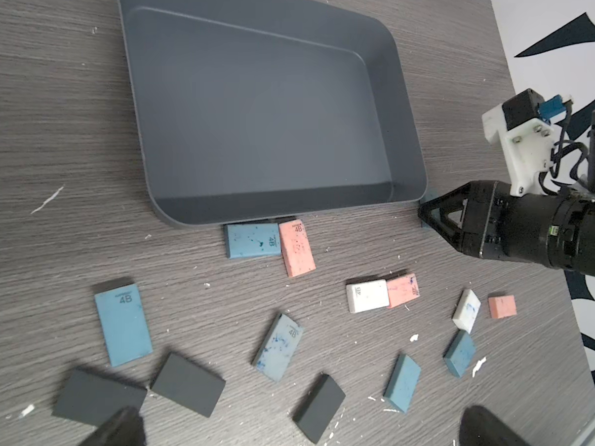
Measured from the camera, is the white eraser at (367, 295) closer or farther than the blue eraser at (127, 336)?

farther

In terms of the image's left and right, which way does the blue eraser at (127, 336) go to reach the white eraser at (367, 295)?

right

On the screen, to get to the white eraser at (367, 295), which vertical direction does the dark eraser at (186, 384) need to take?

up

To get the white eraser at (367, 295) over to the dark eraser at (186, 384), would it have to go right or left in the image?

left

